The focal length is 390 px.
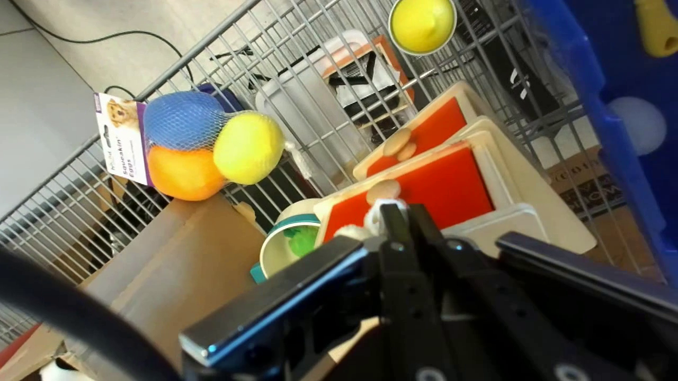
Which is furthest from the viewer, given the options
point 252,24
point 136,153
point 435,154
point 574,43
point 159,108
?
point 252,24

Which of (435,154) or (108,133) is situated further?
(108,133)

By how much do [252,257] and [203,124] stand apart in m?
0.180

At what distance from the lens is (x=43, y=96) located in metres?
1.088

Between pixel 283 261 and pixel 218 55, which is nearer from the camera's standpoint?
pixel 283 261

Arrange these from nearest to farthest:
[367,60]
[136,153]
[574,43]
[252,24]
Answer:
[574,43], [136,153], [367,60], [252,24]

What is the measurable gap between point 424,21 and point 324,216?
0.163 m

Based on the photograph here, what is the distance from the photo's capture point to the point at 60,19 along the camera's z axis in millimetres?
1135

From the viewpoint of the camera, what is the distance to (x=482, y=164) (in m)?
0.248

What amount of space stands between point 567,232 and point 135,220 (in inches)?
24.88

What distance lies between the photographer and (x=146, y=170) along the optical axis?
0.448 meters

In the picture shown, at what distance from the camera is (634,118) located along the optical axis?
1.045ft

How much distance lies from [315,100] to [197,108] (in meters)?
0.465

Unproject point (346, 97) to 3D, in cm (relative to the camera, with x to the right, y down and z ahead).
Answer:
(1.7, -18.2, 76.2)

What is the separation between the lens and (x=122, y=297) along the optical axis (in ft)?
1.230

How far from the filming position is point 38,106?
1063 millimetres

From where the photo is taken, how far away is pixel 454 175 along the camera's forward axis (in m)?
0.251

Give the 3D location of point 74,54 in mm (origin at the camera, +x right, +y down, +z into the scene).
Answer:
(-796, -413, 1178)

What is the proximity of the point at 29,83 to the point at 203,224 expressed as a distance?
3.247ft

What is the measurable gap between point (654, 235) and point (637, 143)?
0.290ft

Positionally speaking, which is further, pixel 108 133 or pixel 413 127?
pixel 108 133

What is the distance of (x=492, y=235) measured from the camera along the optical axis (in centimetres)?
19.0

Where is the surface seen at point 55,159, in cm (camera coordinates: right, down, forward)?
(-75.3, -8.2, 103.8)
